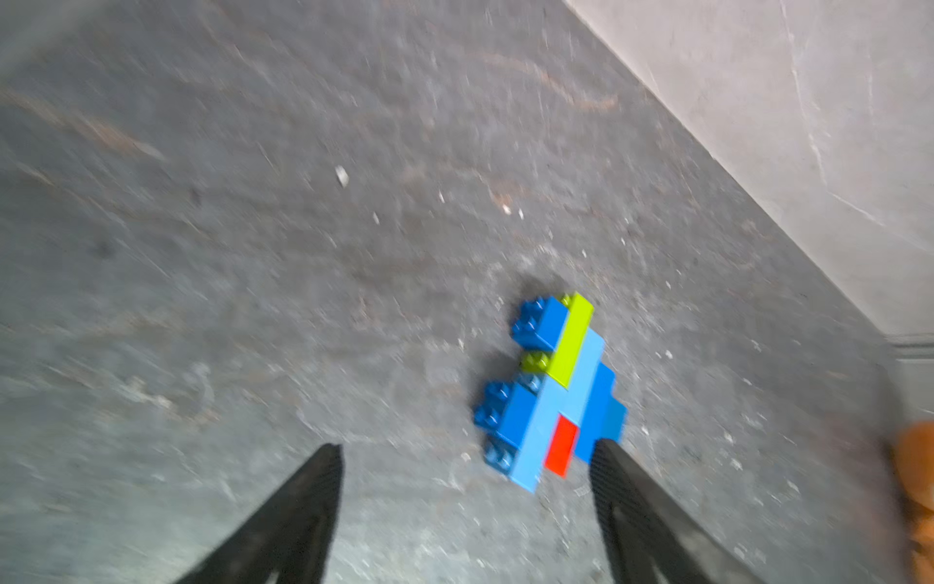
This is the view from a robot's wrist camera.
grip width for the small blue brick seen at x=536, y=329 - 0.03 metres.
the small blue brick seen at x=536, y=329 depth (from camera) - 0.22 metres.
